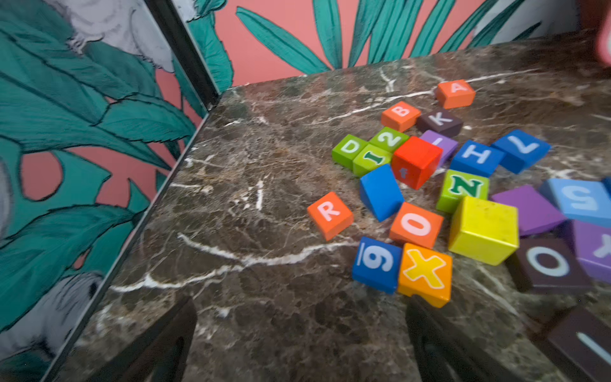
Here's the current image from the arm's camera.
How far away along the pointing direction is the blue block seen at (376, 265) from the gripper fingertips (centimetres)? 4.9 cm.
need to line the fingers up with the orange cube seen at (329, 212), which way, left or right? Right.
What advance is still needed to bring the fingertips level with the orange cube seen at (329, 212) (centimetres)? 9.4 cm.
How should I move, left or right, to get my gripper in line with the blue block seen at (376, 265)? Right.
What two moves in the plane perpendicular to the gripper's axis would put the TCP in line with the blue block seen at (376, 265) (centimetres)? 5.4 cm right and 2.8 cm down.
